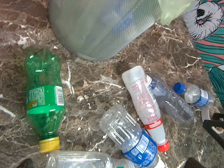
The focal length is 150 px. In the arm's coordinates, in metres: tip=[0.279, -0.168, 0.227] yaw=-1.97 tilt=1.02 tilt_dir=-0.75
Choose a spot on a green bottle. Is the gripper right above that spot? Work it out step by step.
Green bottle: pixel (44, 98)
Spot straight below the gripper: (49, 164)
Error right in the picture ≈ -0.025 m
Error up in the picture ≈ 0.086 m
Picture right, in the arm's axes = (cos(yaw), sin(yaw)) = (cos(-1.97), sin(-1.97)) = (-0.389, -0.921)
Picture up, in the arm's axes = (-sin(yaw), cos(yaw)) = (0.921, -0.389)
Move = error right · picture right + error up · picture up = -0.025 · (-0.389, -0.921) + 0.086 · (0.921, -0.389) = (0.089, -0.010) m
New position = tip + move = (0.279, -0.168) + (0.089, -0.010) = (0.368, -0.178) m
Distance to move = √(0.089² + (-0.010)²) = 0.090 m
Lined up (within 0.02 m)? 0.090 ≥ 0.02, so no
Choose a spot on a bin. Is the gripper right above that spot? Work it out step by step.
Bin: pixel (97, 13)
Spot straight below the gripper: (49, 164)
Error right in the picture ≈ 0.023 m
Error up in the picture ≈ 0.204 m
Picture right, in the arm's axes = (cos(yaw), sin(yaw)) = (cos(-1.97), sin(-1.97)) = (-0.389, -0.921)
Picture up, in the arm's axes = (-sin(yaw), cos(yaw)) = (0.921, -0.389)
Move = error right · picture right + error up · picture up = 0.023 · (-0.389, -0.921) + 0.204 · (0.921, -0.389) = (0.179, -0.101) m
New position = tip + move = (0.279, -0.168) + (0.179, -0.101) = (0.458, -0.269) m
Distance to move = √(0.179² + (-0.101)²) = 0.206 m
Lined up (within 0.02 m)? 0.206 ≥ 0.02, so no
